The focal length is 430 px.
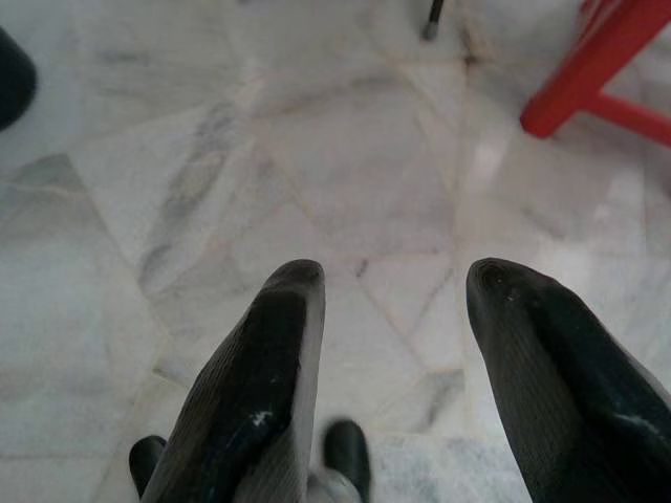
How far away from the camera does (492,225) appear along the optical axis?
2.516 feet

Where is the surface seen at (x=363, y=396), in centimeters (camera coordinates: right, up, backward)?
(4.9, -24.6, -68.9)

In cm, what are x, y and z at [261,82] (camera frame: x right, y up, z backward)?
(-14.5, 33.1, -86.3)

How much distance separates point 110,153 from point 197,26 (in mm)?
325

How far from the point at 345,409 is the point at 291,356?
67.1 centimetres

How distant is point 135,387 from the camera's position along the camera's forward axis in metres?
0.71

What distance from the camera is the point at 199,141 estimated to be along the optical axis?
0.83 meters

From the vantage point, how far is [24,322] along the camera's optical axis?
748mm

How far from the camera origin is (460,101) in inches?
33.17

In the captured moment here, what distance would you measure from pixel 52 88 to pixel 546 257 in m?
1.04

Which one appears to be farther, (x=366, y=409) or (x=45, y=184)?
(x=45, y=184)

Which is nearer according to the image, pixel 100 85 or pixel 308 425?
pixel 308 425

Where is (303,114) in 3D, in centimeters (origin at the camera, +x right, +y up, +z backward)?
(-5.8, 25.8, -84.2)

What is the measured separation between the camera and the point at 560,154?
82.3 cm

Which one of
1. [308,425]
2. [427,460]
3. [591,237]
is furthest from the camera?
[591,237]

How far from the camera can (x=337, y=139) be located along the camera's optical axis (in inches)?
32.46

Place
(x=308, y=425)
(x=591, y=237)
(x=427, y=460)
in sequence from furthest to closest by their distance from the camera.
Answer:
(x=591, y=237), (x=427, y=460), (x=308, y=425)

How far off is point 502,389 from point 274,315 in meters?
0.05

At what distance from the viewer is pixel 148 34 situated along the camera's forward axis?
89.8 cm

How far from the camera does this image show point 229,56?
34.62 inches

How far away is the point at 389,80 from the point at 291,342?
0.88 metres

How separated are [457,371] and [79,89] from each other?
92.3cm

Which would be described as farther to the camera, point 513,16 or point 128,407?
point 513,16
